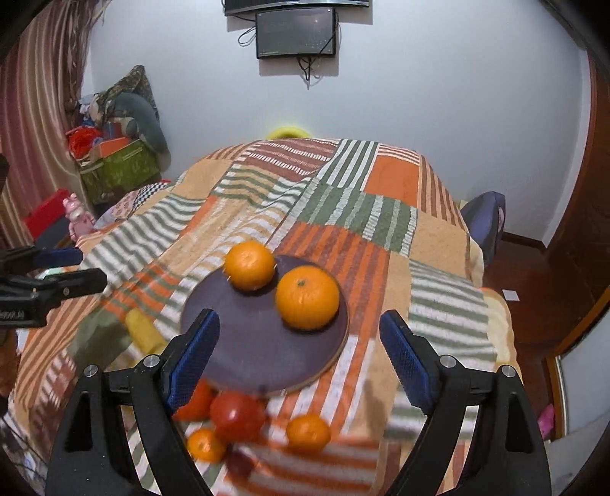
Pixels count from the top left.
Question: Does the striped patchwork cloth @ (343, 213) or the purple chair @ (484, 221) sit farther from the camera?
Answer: The purple chair

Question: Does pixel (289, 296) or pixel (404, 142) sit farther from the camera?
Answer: Pixel (404, 142)

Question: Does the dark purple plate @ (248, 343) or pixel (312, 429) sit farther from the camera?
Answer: The dark purple plate @ (248, 343)

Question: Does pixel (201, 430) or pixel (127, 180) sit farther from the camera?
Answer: Pixel (127, 180)

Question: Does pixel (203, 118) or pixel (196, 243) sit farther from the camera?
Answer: Pixel (203, 118)

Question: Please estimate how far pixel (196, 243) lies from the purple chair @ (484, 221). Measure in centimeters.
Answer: 135.7 cm

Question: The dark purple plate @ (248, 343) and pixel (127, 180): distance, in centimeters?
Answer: 148.3 cm

